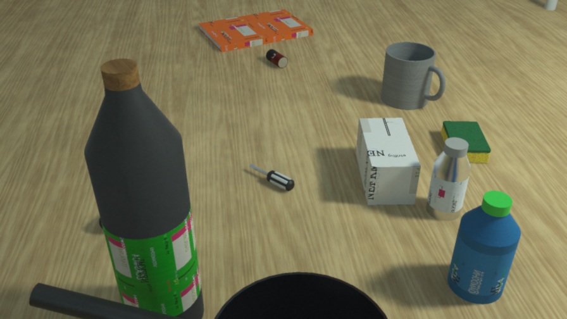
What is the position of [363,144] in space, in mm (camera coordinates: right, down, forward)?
(120, -22, 823)

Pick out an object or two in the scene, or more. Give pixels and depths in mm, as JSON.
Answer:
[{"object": "battery", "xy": [276, 58], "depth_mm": 1170}, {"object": "sponge", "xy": [471, 136], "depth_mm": 900}, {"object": "bottle", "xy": [484, 250], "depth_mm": 599}, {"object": "mug", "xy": [409, 76], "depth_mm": 988}]

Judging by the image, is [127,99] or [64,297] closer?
[127,99]

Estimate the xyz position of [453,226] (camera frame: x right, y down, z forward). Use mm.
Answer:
(234, 93, 756)

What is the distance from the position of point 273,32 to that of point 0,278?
2.763 ft

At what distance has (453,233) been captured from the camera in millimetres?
746

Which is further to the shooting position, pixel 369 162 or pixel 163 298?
pixel 369 162

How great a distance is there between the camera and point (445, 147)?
0.724 metres

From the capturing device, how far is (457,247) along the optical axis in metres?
0.635

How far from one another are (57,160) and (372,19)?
877 millimetres

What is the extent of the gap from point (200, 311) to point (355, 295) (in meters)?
0.186

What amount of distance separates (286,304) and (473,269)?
0.712ft

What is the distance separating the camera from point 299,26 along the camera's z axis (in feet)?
4.401

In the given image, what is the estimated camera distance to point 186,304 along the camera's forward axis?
1.925ft

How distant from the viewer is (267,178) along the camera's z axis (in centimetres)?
83.4

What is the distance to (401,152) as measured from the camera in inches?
30.94

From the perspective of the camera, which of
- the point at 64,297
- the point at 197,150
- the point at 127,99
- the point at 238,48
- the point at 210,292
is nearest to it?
the point at 127,99

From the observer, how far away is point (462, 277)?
63.7 cm
